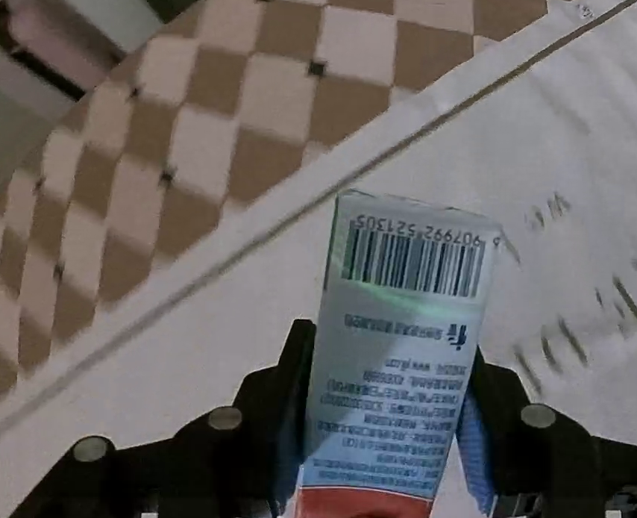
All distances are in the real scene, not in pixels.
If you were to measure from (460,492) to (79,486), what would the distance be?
8.44 inches

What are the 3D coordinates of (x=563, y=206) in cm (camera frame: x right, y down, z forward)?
(13.4, -2.7, 22.4)

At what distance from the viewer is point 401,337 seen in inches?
3.43

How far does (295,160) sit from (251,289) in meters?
0.08

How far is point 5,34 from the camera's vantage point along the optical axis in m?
0.88

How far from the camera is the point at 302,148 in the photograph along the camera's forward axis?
0.28m

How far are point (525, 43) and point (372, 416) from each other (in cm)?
25.6

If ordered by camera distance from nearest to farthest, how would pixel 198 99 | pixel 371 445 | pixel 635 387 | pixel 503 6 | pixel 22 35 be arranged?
pixel 371 445
pixel 635 387
pixel 503 6
pixel 198 99
pixel 22 35

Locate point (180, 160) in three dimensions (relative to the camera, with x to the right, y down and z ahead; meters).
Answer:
(-0.099, -0.068, 0.310)

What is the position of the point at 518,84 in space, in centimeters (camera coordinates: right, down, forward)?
(11.9, -10.4, 24.1)

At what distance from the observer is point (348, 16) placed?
11.29 inches

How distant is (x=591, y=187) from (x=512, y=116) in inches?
2.46

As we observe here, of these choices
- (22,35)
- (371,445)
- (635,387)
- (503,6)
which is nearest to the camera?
(371,445)

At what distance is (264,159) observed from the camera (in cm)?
28.8

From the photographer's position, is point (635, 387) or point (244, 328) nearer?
point (635, 387)

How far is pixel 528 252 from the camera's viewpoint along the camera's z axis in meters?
0.23

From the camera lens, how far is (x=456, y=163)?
247 millimetres

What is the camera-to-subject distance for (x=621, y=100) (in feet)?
0.72

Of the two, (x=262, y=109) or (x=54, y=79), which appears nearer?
(x=262, y=109)

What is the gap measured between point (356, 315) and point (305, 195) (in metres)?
0.19

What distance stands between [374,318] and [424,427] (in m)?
0.03

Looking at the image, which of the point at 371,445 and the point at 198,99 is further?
the point at 198,99

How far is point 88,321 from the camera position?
31.7cm
